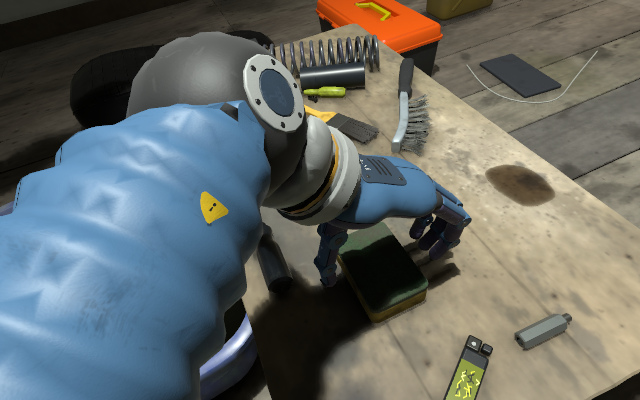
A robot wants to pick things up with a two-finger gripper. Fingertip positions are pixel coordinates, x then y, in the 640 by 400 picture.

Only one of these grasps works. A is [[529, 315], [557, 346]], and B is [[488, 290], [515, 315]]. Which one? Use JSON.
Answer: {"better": "A", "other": "misses"}

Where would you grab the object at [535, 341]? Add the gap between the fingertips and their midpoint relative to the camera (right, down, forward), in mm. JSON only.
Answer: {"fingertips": [[527, 312], [560, 349]], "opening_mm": 39, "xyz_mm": [210, 123, 338]}

